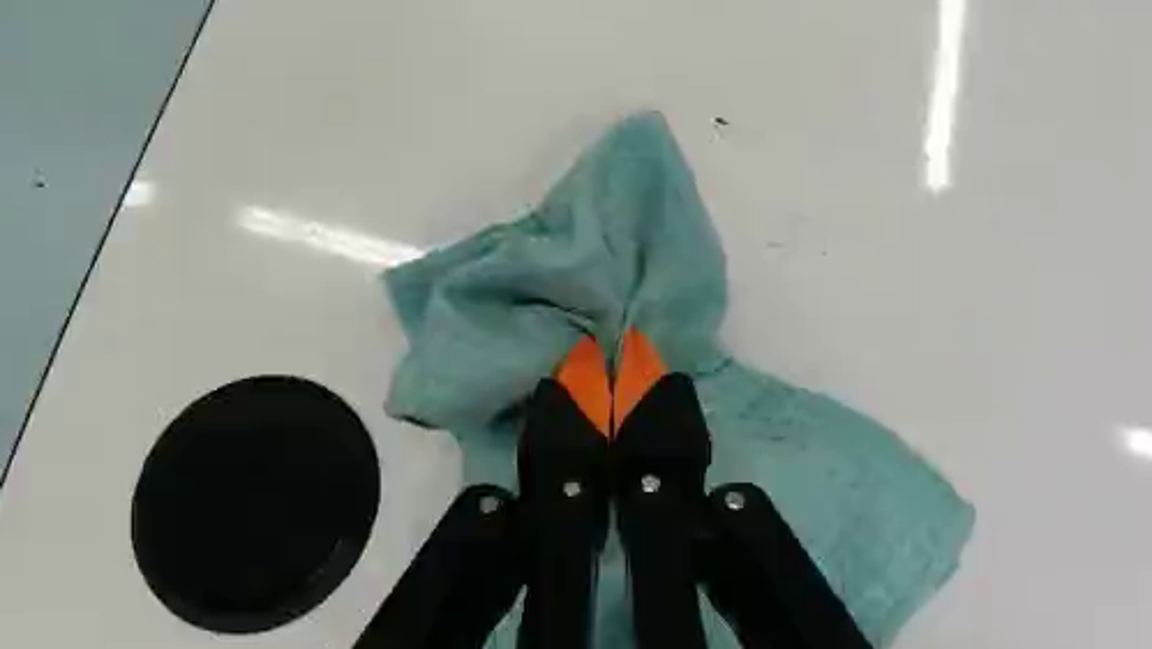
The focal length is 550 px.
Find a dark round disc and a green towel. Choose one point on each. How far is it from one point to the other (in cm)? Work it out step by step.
Dark round disc: pixel (259, 483), depth ≈ 20.5 cm
Green towel: pixel (619, 252), depth ≈ 21.4 cm
Gap in the image plane ≈ 16.0 cm
Depth gap = 21.4 − 20.5 = 0.9 cm
Distance = √(gap in the image plane² + depth gap²) = √(16.0² + 0.9²) = 16.0 cm
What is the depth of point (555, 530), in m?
0.117
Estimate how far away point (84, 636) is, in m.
0.190
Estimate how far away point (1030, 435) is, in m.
0.225
